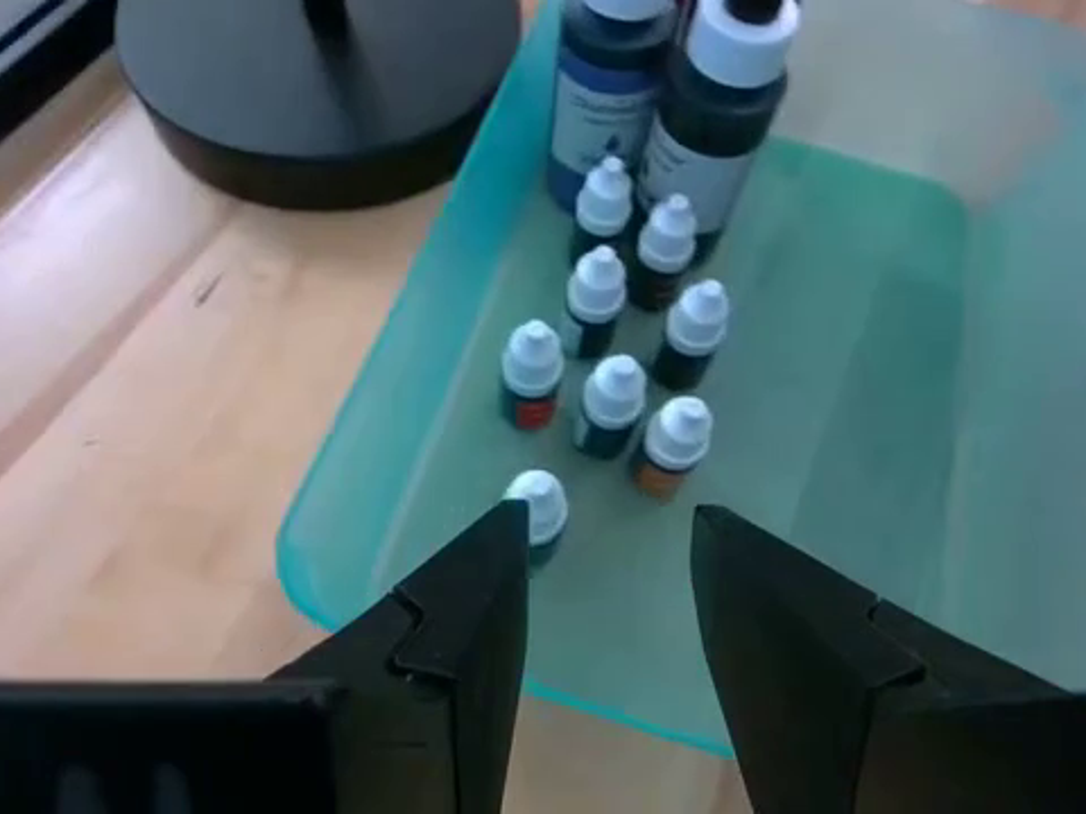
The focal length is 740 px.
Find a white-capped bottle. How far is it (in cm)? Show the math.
Location: (695, 328)
Endpoints: (666, 327), (720, 343)
Span in pixels = sqrt((720 - 666)**2 + (343 - 327)**2) = 56 px
True span ~ 1.7 cm
Depth = focal length * true span / span in pixels = 740 * 1.7 / 56 = 22.5 cm
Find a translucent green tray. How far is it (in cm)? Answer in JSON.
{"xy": [910, 392], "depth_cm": 25.9}
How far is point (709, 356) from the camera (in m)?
0.233
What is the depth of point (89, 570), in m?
0.214
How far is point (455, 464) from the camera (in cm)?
23.6
